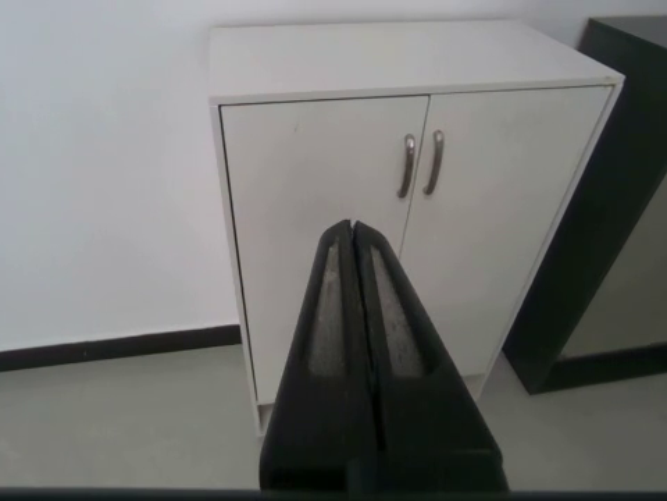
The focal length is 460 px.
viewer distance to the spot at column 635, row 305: 106cm
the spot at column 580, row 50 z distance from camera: 96cm
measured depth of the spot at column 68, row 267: 104cm
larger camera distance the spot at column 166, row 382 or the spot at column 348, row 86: the spot at column 166, row 382
